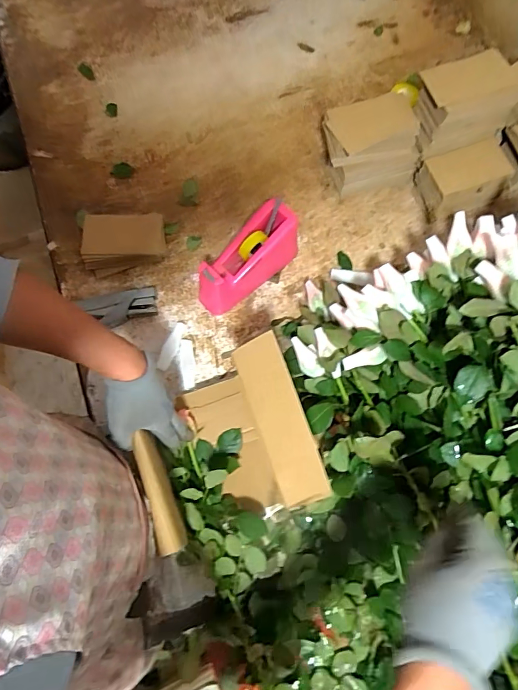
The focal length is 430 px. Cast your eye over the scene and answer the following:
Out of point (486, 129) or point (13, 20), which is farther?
point (13, 20)

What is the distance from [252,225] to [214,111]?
324 mm

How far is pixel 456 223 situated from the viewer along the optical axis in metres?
0.587

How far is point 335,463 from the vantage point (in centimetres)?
60.8

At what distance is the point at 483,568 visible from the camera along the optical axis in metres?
0.341

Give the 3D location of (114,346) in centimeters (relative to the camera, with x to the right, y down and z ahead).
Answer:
(-16.5, 0.2, 48.8)

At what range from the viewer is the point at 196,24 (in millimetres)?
893

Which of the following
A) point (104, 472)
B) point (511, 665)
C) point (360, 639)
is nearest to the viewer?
point (104, 472)

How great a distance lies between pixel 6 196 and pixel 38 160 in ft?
3.819

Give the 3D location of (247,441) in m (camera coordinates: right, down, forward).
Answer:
(-0.018, 0.153, 0.676)

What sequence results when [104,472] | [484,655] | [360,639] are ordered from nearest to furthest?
[484,655], [104,472], [360,639]

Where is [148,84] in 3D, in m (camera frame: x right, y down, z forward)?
(-0.225, -0.529, 0.864)

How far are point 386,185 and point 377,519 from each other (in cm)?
59.2

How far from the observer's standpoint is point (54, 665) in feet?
0.885

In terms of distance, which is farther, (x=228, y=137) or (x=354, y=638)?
(x=228, y=137)

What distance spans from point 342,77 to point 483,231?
51.1 centimetres

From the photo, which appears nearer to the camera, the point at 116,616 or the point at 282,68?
the point at 116,616

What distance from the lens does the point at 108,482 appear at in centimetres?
43.9

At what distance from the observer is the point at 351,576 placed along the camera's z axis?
0.629 m

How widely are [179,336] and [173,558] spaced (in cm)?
34.7

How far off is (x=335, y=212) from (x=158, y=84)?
17.60 inches

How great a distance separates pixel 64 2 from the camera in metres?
0.905

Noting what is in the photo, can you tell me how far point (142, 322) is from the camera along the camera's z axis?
752 millimetres
